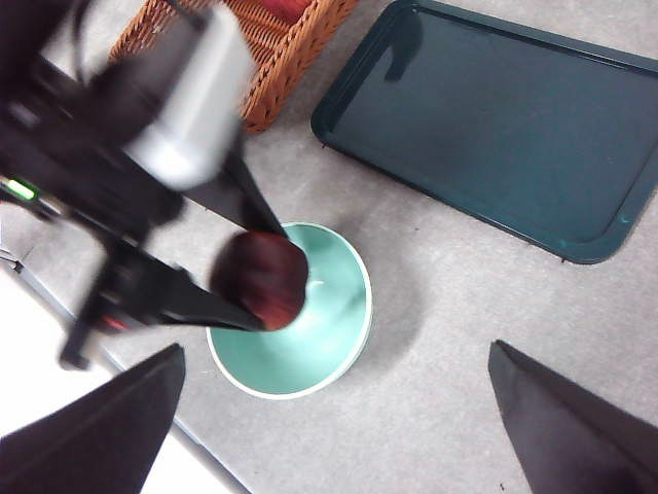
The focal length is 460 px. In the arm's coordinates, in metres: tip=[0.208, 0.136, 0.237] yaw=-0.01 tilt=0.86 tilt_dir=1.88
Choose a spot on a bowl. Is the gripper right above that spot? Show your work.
Bowl: pixel (320, 341)
Where the gripper would land: (449, 420)
Gap right in the picture ~ -0.090 m
Gap up in the picture ~ 0.057 m
Picture right, in the arm's axes = (cos(yaw), sin(yaw)) = (cos(-0.01), sin(-0.01)) = (1.000, -0.010)
Picture up, in the arm's axes = (-sin(yaw), cos(yaw)) = (0.010, 1.000)
Move = gap right * picture right + gap up * picture up = -0.090 * (1.000, -0.010) + 0.057 * (0.010, 1.000) = (-0.089, 0.058) m
Target = tip + move = (0.208, 0.136) + (-0.089, 0.058) = (0.119, 0.194) m
Length of the move = sqrt((-0.089)**2 + 0.058**2) = 0.106 m
Lined up (within 0.02 m)? 0.106 >= 0.02, so no
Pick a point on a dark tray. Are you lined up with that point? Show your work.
Dark tray: pixel (494, 124)
Where the gripper would land: (449, 420)
Gap right in the picture ~ 0.057 m
Gap up in the picture ~ 0.217 m
Picture right, in the arm's axes = (cos(yaw), sin(yaw)) = (cos(-0.01), sin(-0.01)) = (1.000, -0.010)
Picture up, in the arm's axes = (-sin(yaw), cos(yaw)) = (0.010, 1.000)
Move = gap right * picture right + gap up * picture up = 0.057 * (1.000, -0.010) + 0.217 * (0.010, 1.000) = (0.059, 0.216) m
Target = tip + move = (0.208, 0.136) + (0.059, 0.216) = (0.267, 0.352) m
Length of the move = sqrt(0.059**2 + 0.216**2) = 0.224 m
Lined up (within 0.02 m)? 0.224 >= 0.02, so no
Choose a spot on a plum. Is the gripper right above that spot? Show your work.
Plum: pixel (262, 279)
Where the gripper would land: (449, 420)
Gap right in the picture ~ -0.072 m
Gap up in the picture ~ 0.060 m
Picture right, in the arm's axes = (cos(yaw), sin(yaw)) = (cos(-0.01), sin(-0.01)) = (1.000, -0.010)
Picture up, in the arm's axes = (-sin(yaw), cos(yaw)) = (0.010, 1.000)
Move = gap right * picture right + gap up * picture up = -0.072 * (1.000, -0.010) + 0.060 * (0.010, 1.000) = (-0.071, 0.061) m
Target = tip + move = (0.208, 0.136) + (-0.071, 0.061) = (0.137, 0.197) m
Length of the move = sqrt((-0.071)**2 + 0.061**2) = 0.094 m
Lined up (within 0.02 m)? 0.094 >= 0.02, so no
